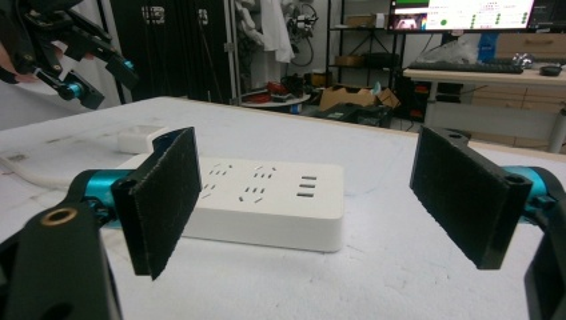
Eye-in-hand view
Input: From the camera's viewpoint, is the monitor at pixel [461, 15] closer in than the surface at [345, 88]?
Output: Yes
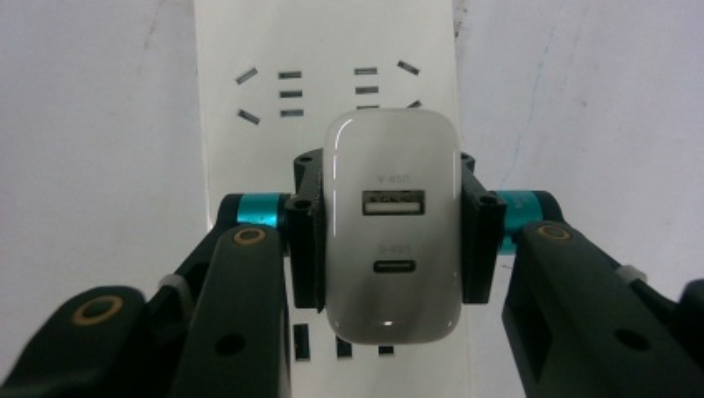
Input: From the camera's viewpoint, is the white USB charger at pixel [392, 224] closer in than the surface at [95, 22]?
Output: Yes
